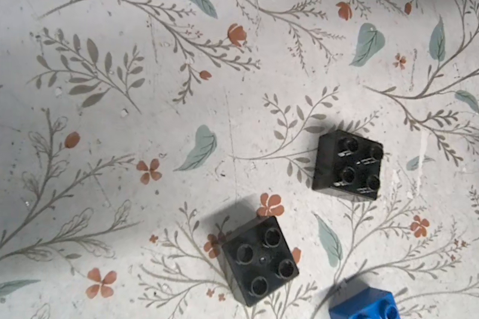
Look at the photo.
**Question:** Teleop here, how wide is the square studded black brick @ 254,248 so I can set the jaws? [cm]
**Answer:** About 3.1cm.

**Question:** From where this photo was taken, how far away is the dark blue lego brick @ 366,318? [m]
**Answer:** About 0.209m.

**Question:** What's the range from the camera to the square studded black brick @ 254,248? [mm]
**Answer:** About 195mm.

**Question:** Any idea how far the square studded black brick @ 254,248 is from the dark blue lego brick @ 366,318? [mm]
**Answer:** About 70mm.

